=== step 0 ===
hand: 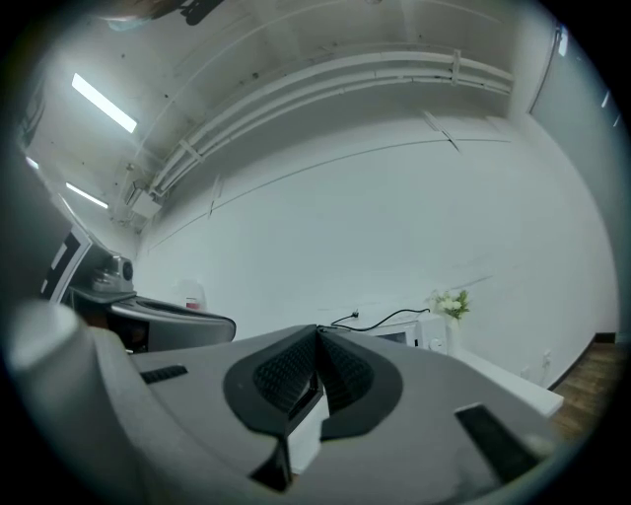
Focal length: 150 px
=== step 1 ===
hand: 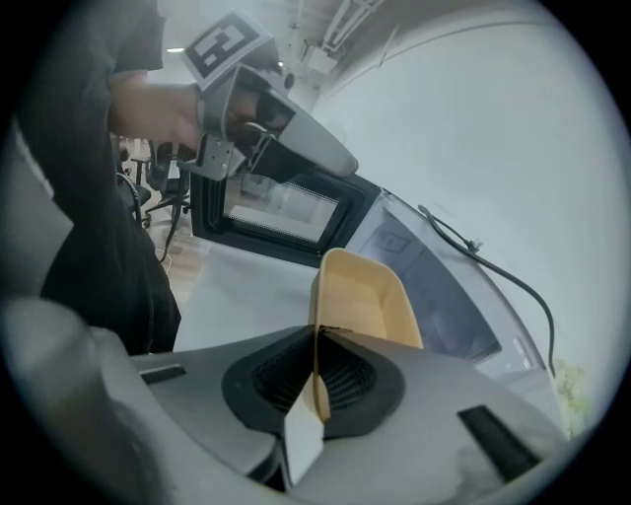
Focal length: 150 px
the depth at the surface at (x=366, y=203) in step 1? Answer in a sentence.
The surface at (x=366, y=203) in step 1 sits about 273 mm away.
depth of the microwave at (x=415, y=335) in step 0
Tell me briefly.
412 mm from the camera.
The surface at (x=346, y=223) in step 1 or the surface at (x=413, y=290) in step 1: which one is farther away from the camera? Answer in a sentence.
It's the surface at (x=413, y=290) in step 1.
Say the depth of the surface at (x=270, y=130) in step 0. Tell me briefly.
Roughly 1753 mm from the viewpoint.
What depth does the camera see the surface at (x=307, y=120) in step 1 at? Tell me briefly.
92 mm.
